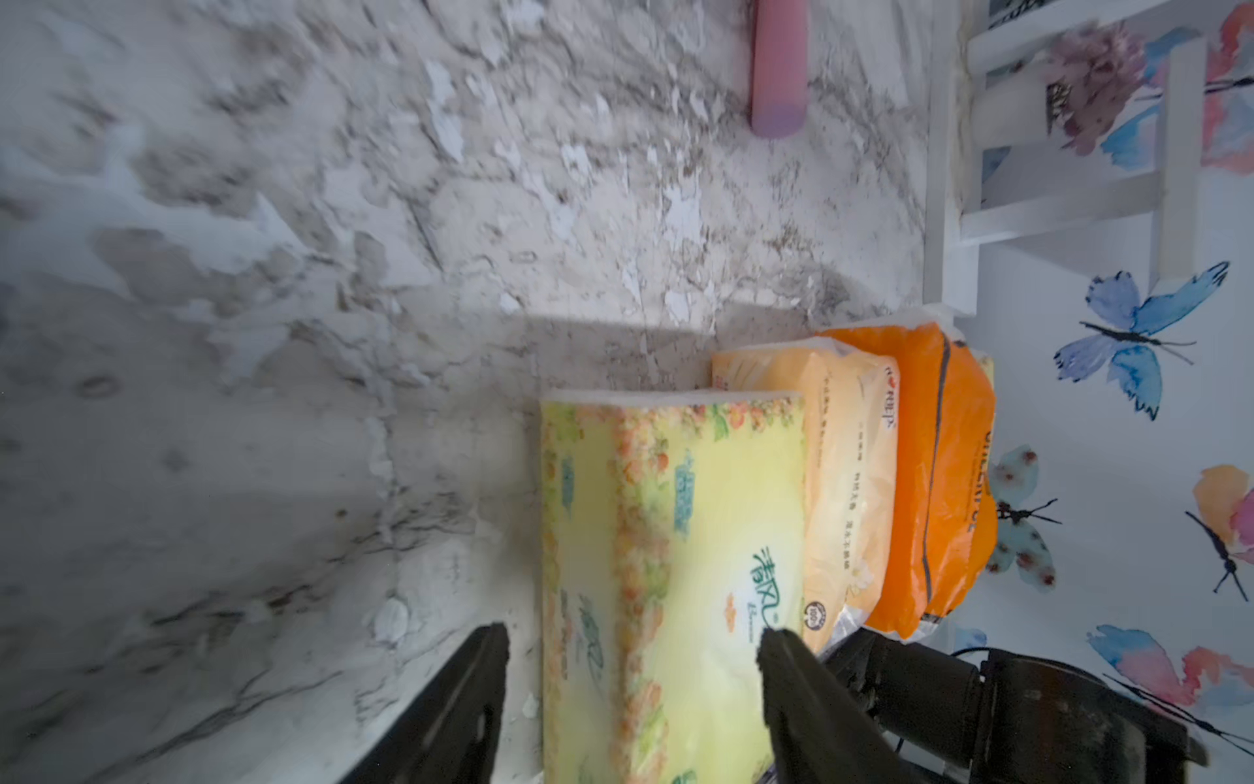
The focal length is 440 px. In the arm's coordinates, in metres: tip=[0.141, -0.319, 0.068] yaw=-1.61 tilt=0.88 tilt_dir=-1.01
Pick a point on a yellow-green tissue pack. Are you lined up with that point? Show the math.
Yellow-green tissue pack: pixel (678, 577)
Where the gripper would land if it went straight down: (499, 570)
Error right in the picture ≈ 0.024 m
Error up in the picture ≈ 0.006 m
Picture right, in the arm's axes = (cos(yaw), sin(yaw)) = (cos(-1.61), sin(-1.61)) = (-0.039, -0.999)
Picture up, in the arm's axes = (-sin(yaw), cos(yaw)) = (0.999, -0.039)
Move = error right · picture right + error up · picture up = 0.024 · (-0.039, -0.999) + 0.006 · (0.999, -0.039) = (0.005, -0.024) m
New position = tip + move = (0.141, -0.319) + (0.005, -0.024) = (0.146, -0.343) m
Distance to move = √(0.005² + (-0.024)²) = 0.025 m
Lined up (within 0.02 m)? 0.025 ≥ 0.02, so no
